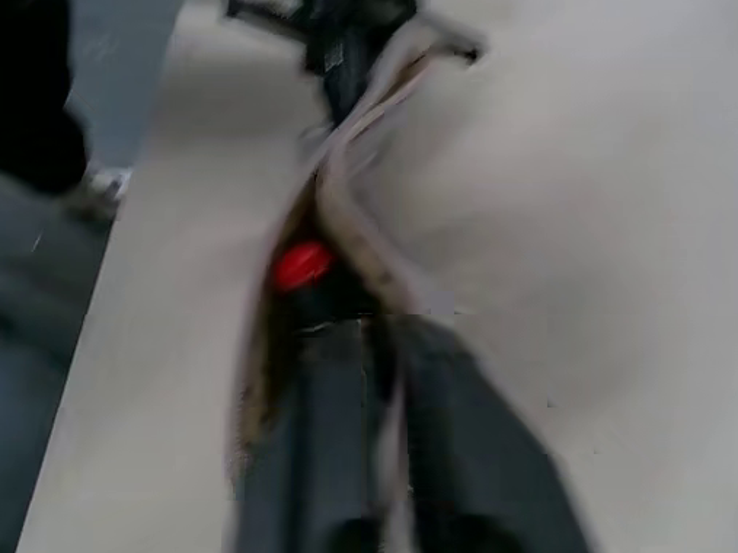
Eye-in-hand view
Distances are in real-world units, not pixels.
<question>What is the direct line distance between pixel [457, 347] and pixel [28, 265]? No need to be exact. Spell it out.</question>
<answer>Four hundred fifty-five millimetres</answer>
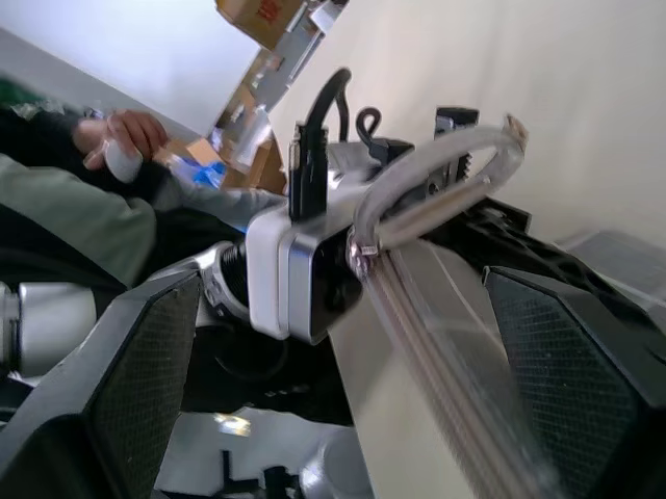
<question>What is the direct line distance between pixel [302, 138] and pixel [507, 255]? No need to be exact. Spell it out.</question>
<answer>Eighty-three millimetres</answer>
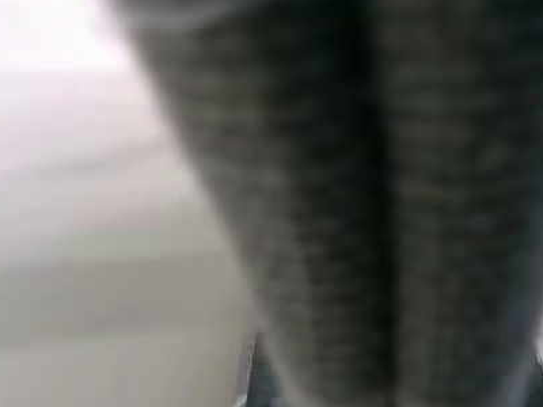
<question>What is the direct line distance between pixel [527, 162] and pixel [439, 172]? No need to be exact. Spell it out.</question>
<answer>Eleven millimetres</answer>
